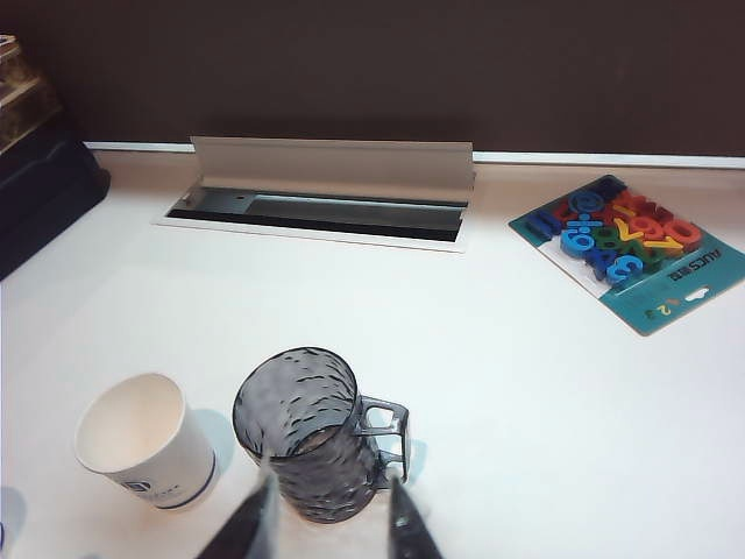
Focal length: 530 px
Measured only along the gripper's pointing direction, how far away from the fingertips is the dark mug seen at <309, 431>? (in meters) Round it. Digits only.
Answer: 0.22
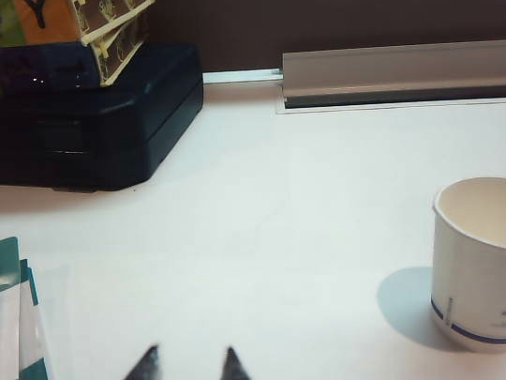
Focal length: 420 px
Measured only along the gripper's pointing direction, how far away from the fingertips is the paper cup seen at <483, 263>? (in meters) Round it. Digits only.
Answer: 0.11
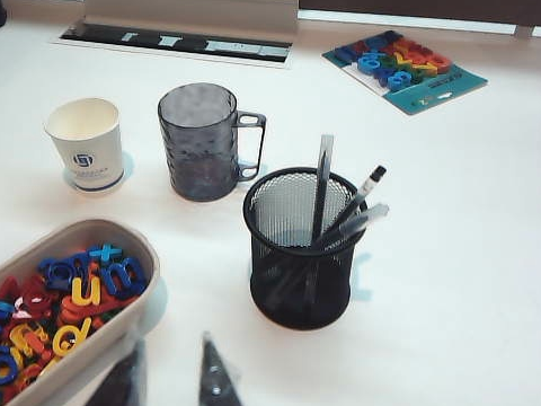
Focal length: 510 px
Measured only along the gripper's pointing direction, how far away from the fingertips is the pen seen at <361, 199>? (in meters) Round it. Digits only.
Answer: 0.24
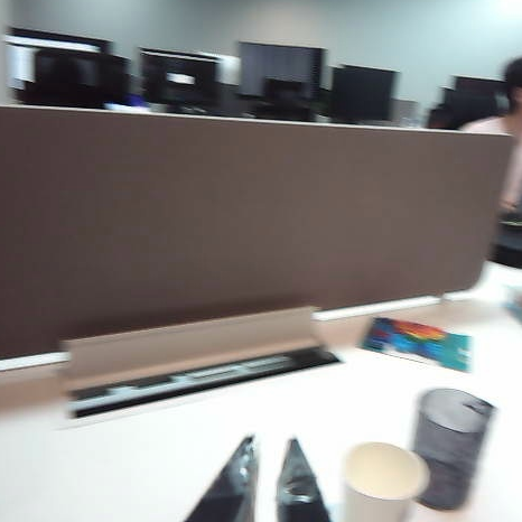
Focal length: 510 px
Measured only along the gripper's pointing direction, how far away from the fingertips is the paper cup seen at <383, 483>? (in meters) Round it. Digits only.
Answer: 0.25
